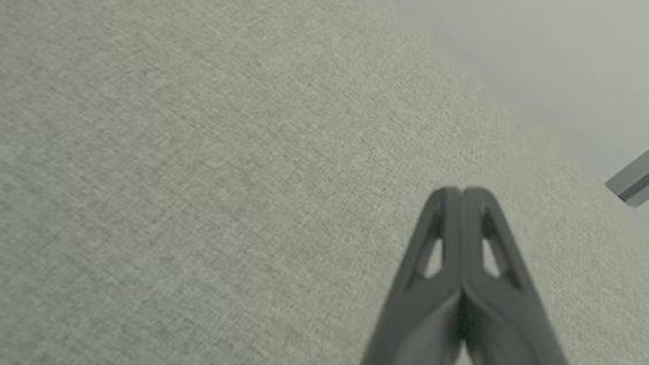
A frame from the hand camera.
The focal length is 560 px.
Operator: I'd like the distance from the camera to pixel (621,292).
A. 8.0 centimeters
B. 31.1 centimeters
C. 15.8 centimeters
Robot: B
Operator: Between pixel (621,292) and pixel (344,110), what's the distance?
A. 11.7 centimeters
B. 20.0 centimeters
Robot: B
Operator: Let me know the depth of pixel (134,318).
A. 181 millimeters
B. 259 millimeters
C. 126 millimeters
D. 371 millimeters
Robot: A
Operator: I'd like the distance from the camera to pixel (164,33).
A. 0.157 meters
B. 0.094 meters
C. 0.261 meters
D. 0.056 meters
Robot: C
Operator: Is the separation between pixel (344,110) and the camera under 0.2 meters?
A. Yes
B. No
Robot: B
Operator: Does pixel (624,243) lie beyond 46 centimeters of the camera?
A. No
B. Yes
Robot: A
